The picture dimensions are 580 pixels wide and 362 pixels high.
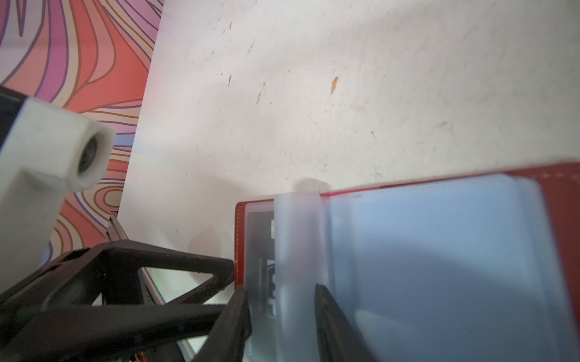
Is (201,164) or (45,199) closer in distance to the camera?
(45,199)

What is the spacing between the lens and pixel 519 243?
0.063 metres

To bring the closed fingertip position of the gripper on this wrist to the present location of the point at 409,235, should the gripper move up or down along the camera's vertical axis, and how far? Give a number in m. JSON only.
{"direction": "up", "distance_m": 0.030}

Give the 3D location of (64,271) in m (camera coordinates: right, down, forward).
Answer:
(-0.100, 0.040, 0.095)

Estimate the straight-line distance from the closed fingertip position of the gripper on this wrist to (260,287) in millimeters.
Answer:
30

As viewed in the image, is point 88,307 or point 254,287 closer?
point 88,307

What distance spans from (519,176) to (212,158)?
7.84 inches

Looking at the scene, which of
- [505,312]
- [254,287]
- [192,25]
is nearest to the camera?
[505,312]

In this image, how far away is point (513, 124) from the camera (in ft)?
0.233

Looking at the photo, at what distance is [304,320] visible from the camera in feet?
0.317

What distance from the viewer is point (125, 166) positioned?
0.465 meters

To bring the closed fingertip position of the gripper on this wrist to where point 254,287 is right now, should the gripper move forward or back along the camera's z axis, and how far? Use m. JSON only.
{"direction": "forward", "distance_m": 0.030}

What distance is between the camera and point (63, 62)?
375 mm

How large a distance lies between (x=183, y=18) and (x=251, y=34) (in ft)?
0.716

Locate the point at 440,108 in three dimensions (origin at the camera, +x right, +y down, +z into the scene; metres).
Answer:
(0.068, -0.028, 0.085)

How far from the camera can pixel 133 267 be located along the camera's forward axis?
0.122 meters

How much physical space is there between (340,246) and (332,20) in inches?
5.09

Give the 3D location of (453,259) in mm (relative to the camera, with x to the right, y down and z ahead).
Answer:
(62, 26, 72)

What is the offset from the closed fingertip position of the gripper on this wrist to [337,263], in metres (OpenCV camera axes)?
(0.030, -0.012, 0.005)

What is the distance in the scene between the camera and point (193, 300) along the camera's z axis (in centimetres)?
13.6

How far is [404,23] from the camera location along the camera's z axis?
0.327 ft

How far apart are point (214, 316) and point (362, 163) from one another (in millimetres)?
95

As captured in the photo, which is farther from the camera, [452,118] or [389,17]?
[389,17]

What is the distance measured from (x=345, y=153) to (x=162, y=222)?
0.817 ft

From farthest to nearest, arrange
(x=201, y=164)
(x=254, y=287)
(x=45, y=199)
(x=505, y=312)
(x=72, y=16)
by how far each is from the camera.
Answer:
(x=72, y=16) → (x=201, y=164) → (x=254, y=287) → (x=45, y=199) → (x=505, y=312)

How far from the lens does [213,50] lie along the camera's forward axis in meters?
0.237

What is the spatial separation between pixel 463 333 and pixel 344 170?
0.072m
